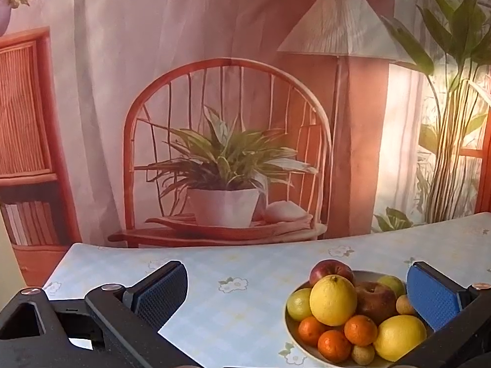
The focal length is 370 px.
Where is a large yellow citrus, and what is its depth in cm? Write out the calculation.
Location: (334, 296)
Edges: (315, 317), (350, 282)
Apparent size = √((350 − 315)² + (317 − 282)²) = 49 px
Actual size ≈ 5.6 cm
Depth = focal length × actual size / apparent size = 370 × 5.6 / 49 = 42.3 cm
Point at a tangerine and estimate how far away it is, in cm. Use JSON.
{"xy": [358, 329], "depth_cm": 38.2}
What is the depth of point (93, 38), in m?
0.552
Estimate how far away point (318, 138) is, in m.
0.715
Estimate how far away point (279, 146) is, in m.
0.703
